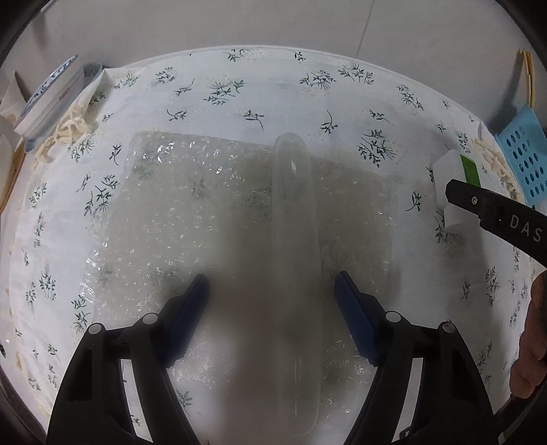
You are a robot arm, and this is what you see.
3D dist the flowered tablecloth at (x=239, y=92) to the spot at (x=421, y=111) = 22.8 centimetres
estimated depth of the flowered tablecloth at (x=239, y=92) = 18.2 centimetres
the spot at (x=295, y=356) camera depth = 11.7 centimetres
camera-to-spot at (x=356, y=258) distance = 13.7 centimetres
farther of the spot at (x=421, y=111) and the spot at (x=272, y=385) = The spot at (x=421, y=111)
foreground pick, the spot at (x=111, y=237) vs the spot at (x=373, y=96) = The spot at (x=111, y=237)
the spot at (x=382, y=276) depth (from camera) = 13.3 centimetres
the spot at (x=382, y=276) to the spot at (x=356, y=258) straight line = 2.5 centimetres
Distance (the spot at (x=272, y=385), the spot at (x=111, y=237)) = 16.5 centimetres
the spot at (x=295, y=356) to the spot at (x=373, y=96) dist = 26.6 centimetres
